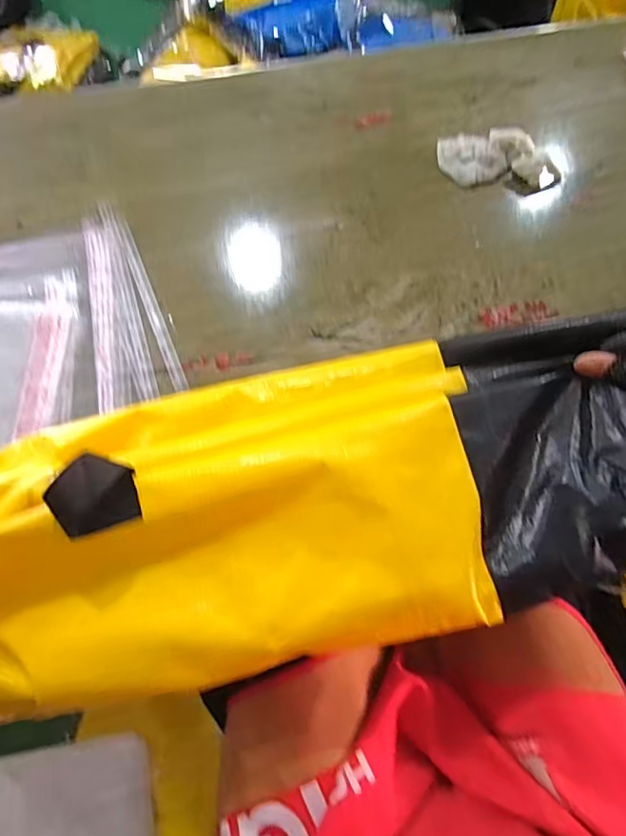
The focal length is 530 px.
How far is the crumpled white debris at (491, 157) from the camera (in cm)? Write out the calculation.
Edge pixels: (437, 164), (556, 164)
Physical size ~ 12.6 cm
Size in pixels = 556 - 437 = 119 px
Distance = focal length * physical size / size in pixels = 530 * 12.6 / 119 = 56.1 cm
